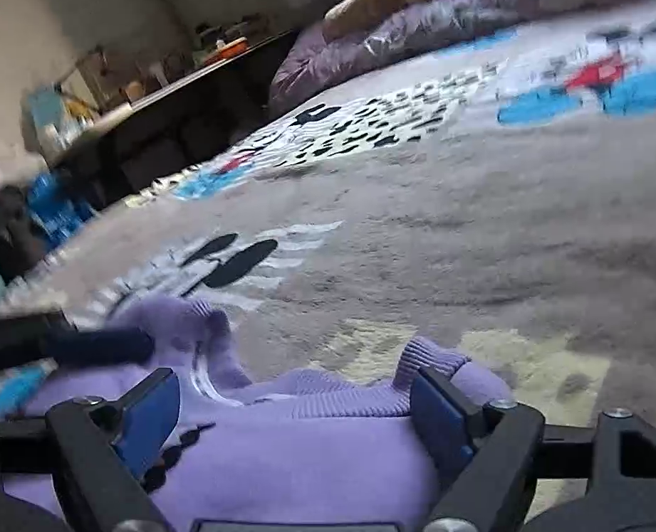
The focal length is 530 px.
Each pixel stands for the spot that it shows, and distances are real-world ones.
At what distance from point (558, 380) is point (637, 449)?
10.0 centimetres

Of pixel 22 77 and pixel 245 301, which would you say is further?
pixel 22 77

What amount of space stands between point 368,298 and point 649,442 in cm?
21.0

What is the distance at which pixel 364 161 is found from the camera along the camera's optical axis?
51.0 centimetres

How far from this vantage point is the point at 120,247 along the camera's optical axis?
2.249 ft

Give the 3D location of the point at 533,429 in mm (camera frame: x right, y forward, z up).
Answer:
(36, 85, -29)

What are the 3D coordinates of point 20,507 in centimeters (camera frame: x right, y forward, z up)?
(-3.9, 5.4, -3.1)

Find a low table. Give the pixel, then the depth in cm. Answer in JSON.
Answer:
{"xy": [174, 88], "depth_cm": 147.5}

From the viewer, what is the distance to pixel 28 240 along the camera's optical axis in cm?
126.4

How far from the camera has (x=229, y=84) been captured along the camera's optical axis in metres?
2.041

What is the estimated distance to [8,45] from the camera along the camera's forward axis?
5.273 ft

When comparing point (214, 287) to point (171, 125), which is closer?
point (214, 287)

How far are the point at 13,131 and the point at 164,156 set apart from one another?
2.081ft

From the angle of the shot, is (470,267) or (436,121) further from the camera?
(436,121)

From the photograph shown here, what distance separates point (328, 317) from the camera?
28.1 cm

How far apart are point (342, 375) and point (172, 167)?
202.3 centimetres

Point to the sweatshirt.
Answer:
(302,458)

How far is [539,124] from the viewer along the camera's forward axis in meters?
0.391

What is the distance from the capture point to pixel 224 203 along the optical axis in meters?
0.645
